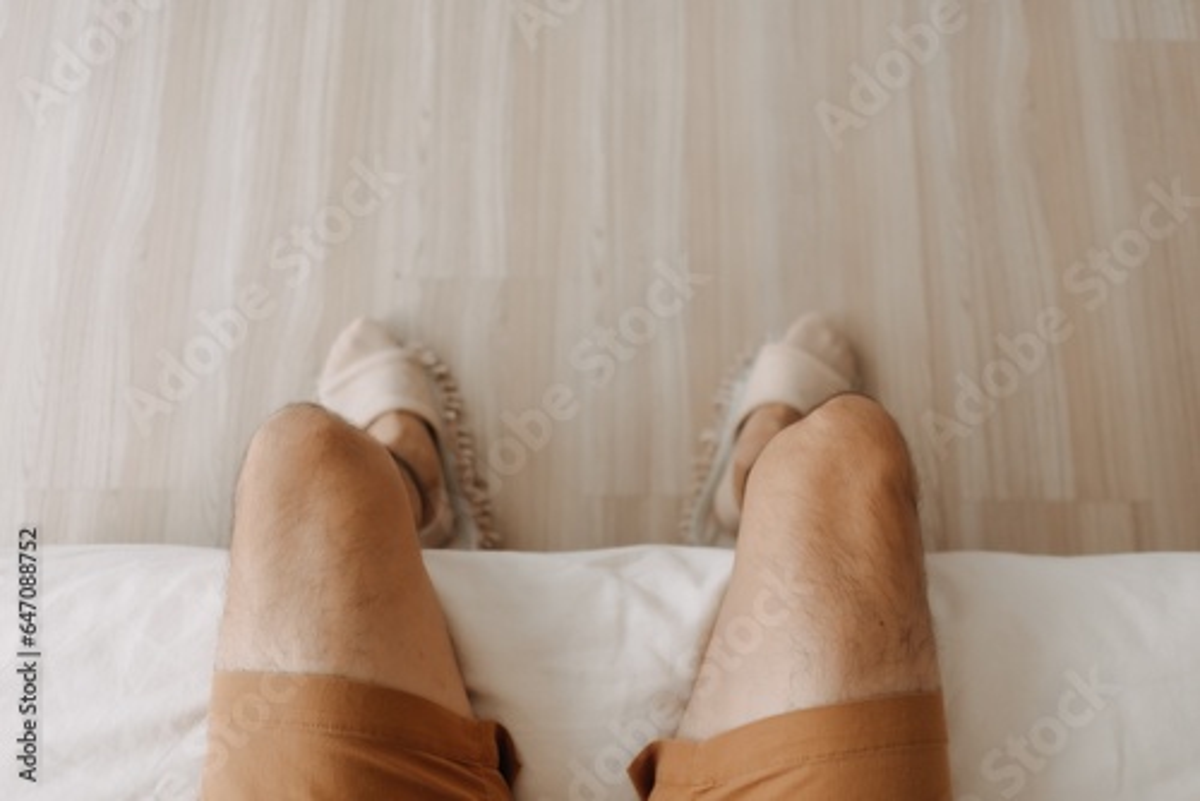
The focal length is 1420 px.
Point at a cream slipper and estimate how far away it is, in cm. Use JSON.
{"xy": [426, 396], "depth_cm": 134.6}
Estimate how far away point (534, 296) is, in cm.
138.9
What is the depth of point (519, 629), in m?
1.092
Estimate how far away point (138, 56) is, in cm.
145.5
